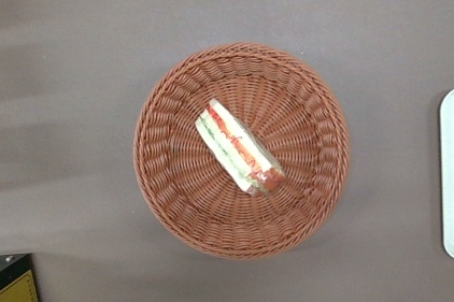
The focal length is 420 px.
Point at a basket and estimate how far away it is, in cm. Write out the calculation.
Position in the image: (173, 191)
Endpoints: (165, 75), (318, 228)
Apparent span = √((318 − 165)² + (228 − 75)²) = 216 px
Real span ≈ 29.2 cm
Depth = focal length × real span / apparent span = 420 × 29.2 / 216 = 56.8 cm
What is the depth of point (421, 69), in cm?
59.9
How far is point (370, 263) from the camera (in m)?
0.66
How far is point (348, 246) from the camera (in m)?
0.65
